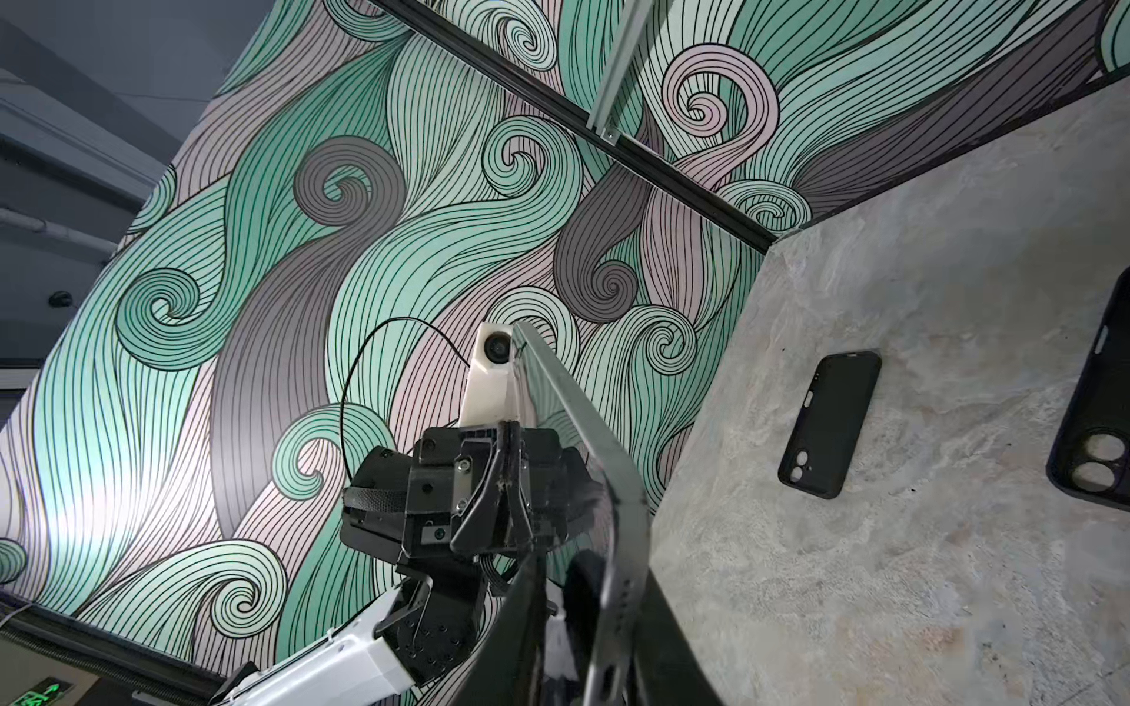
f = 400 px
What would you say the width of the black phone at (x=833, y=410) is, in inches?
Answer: 2.8 inches
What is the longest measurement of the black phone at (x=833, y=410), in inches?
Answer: 6.0 inches
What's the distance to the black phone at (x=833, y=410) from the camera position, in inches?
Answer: 16.9 inches
